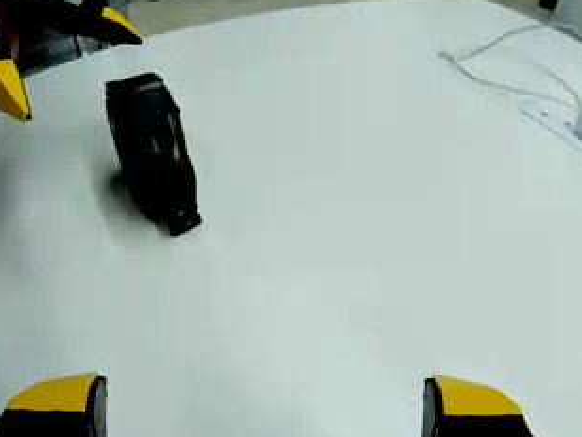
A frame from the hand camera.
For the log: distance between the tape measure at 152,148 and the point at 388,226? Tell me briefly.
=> Somewhere around 16.6 centimeters.
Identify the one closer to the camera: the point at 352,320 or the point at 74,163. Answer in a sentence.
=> That would be the point at 352,320.
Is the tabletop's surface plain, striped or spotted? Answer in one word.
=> Plain
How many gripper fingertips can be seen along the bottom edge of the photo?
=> There are two gripper fingertips along the bottom edge.
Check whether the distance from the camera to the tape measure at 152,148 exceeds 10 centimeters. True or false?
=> true
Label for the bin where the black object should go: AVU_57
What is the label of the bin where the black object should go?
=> AVU_57
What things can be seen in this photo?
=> A black object on a white table, a pale cable, and yellow-and-black gripper tips are in view.
